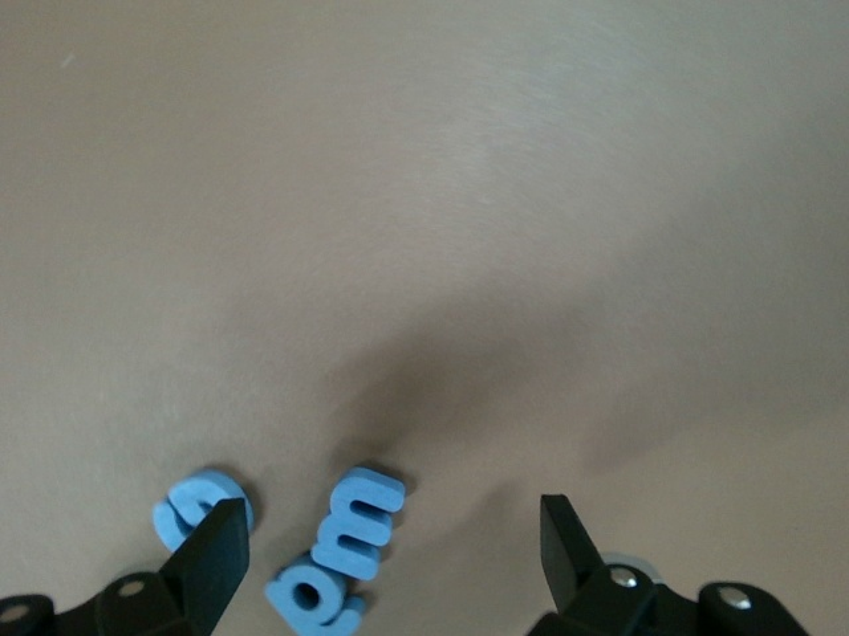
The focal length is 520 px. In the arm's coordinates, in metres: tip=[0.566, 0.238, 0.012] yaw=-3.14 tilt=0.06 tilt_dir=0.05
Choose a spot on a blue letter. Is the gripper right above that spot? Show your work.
Blue letter: pixel (356, 524)
Where the gripper would land: (397, 489)
Offset right in the image: about -0.014 m
Offset up in the image: about -0.013 m
Image right, in the arm's axes = (cos(yaw), sin(yaw)) = (cos(-3.14), sin(-3.14)) = (-1.000, -0.002)
Image up, in the arm's axes = (-sin(yaw), cos(yaw)) = (0.002, -1.000)
Move = offset right * image right + offset up * image up = -0.014 * (-1.000, -0.002) + (-0.013) * (0.002, -1.000) = (0.014, 0.013) m
Goal = tip + move = (0.566, 0.238) + (0.014, 0.013) = (0.580, 0.251) m
Distance to move = sqrt(0.014^2 + 0.013^2) = 0.019 m
Lined up (within 0.02 m)? 0.019 < 0.02, so yes
